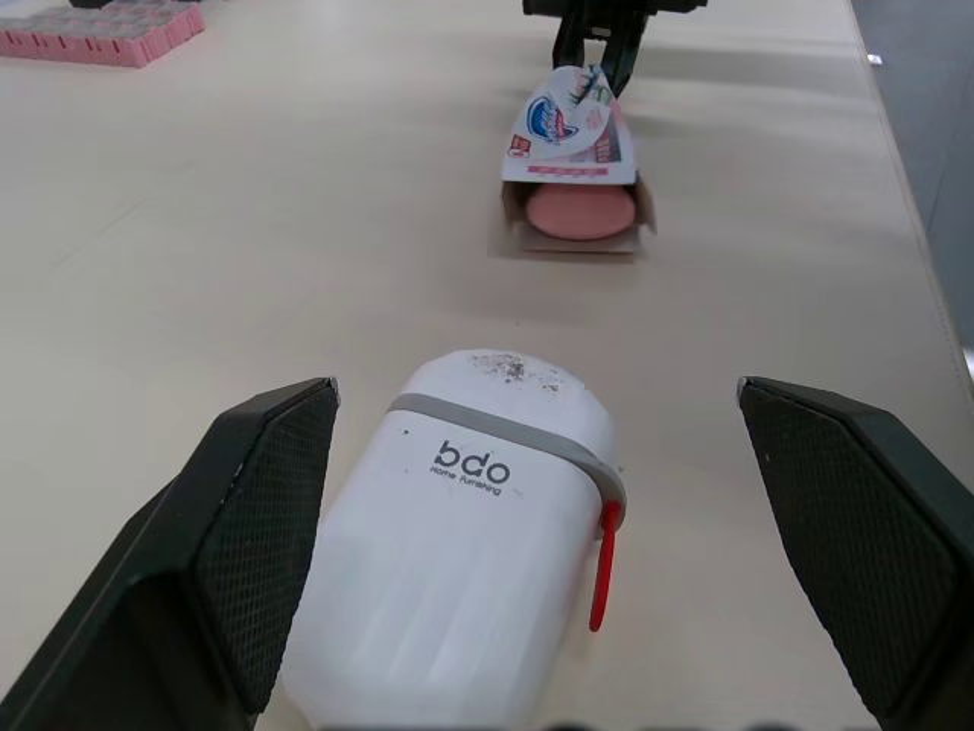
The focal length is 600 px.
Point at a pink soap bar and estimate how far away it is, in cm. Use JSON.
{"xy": [579, 210], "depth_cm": 26.7}
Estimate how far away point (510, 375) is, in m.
0.168
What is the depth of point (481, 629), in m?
0.121
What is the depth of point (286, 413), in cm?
8.0
